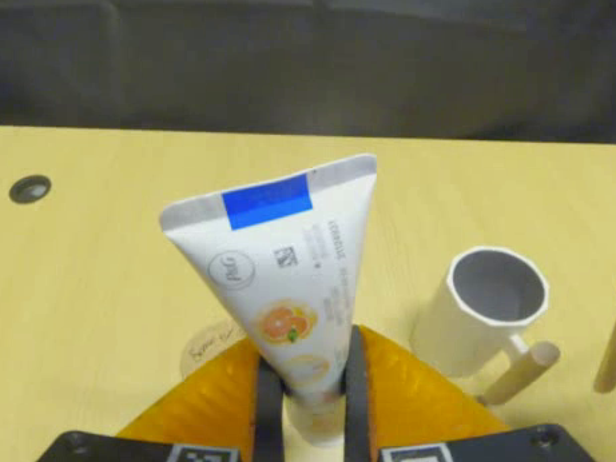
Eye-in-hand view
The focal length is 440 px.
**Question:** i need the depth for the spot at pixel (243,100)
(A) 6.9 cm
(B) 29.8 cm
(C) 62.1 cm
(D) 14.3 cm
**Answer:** (C)

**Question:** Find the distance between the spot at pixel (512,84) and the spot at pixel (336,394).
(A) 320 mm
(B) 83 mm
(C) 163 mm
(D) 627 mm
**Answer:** (D)

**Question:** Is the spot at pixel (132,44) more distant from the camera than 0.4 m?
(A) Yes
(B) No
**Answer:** (A)

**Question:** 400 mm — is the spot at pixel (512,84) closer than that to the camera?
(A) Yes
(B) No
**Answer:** (B)

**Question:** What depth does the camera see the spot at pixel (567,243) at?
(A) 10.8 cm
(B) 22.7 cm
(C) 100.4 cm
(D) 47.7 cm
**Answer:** (D)

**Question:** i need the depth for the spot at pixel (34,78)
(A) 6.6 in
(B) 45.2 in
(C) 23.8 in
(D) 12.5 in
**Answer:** (C)

